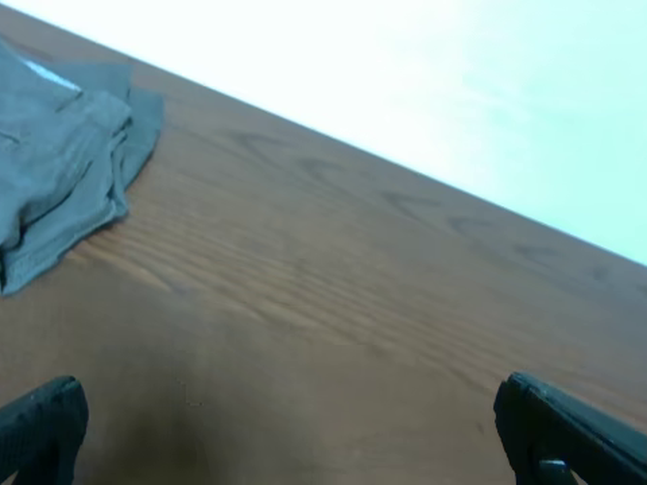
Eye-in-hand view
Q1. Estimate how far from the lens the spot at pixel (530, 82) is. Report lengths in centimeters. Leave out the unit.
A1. 56.3

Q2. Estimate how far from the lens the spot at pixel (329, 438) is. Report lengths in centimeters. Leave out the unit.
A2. 28.5

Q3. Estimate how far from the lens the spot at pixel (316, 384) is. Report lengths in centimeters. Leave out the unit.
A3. 31.1

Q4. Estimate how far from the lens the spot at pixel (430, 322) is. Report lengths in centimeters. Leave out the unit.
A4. 41.4

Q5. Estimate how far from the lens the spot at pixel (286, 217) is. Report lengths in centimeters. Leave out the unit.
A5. 43.9

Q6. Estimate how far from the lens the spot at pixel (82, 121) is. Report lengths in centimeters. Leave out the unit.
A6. 36.5

